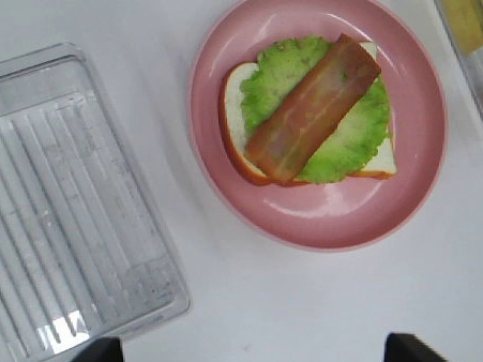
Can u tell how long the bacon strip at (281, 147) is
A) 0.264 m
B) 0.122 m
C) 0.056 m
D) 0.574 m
B
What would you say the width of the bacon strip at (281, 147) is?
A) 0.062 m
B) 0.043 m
B
